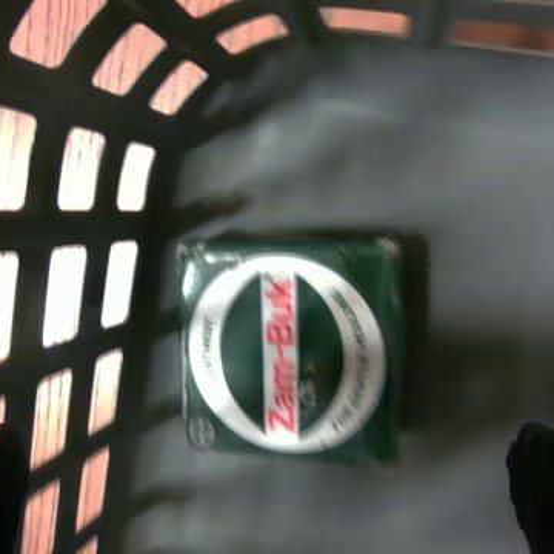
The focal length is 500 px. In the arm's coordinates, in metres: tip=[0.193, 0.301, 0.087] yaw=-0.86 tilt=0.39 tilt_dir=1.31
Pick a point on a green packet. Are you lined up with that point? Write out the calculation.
Green packet: pixel (294, 328)
Where the gripper would land: (295, 378)
Gap right in the picture ~ 0.000 m
Gap up in the picture ~ 0.013 m
Picture right, in the arm's axes = (cos(yaw), sin(yaw)) = (cos(-0.86), sin(-0.86)) = (0.652, -0.758)
Picture up, in the arm's axes = (-sin(yaw), cos(yaw)) = (0.758, 0.652)
Move = gap right * picture right + gap up * picture up = 0.000 * (0.652, -0.758) + 0.013 * (0.758, 0.652) = (0.010, 0.008) m
Target = tip + move = (0.193, 0.301) + (0.010, 0.008) = (0.203, 0.309) m
Distance to move = sqrt(0.010**2 + 0.008**2) = 0.013 m
Lined up (within 0.02 m)? 0.013 < 0.02, so yes
